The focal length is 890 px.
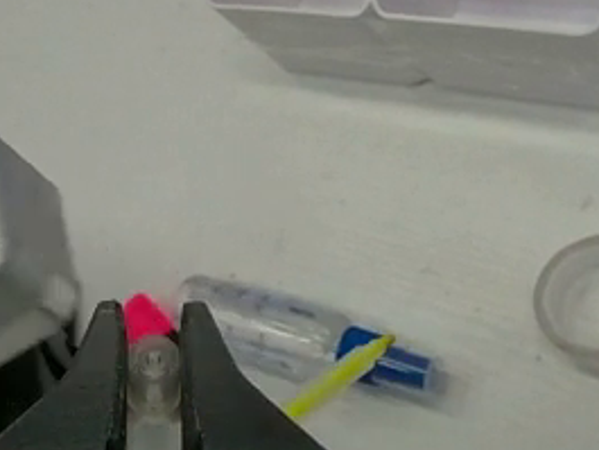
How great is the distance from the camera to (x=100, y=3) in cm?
58.1

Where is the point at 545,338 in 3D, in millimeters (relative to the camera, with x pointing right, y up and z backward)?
(97, -45, -375)

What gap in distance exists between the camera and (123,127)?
53.1 cm

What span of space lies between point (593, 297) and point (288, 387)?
0.139 metres

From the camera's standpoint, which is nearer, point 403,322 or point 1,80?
point 403,322

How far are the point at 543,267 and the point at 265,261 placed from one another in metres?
0.139

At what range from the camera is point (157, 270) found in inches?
18.96

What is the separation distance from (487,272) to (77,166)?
10.45 inches

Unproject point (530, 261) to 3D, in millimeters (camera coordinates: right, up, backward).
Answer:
(94, -15, -388)

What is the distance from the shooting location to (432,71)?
415 mm

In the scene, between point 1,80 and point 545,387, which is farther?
point 1,80

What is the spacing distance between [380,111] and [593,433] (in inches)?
6.97

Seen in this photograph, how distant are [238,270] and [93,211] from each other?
11.4 centimetres

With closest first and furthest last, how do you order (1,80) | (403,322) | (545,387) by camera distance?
(545,387)
(403,322)
(1,80)

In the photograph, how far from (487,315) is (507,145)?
0.077 m

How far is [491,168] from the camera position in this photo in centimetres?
41.0

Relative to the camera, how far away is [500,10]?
1.376 ft

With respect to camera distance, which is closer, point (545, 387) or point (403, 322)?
point (545, 387)

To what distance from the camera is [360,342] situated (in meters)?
0.384

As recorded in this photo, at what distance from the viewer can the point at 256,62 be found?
0.497 meters

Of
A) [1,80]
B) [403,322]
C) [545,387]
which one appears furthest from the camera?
[1,80]

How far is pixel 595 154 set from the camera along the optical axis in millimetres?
391

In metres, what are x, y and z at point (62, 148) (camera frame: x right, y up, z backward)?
(-0.151, 0.049, -0.551)
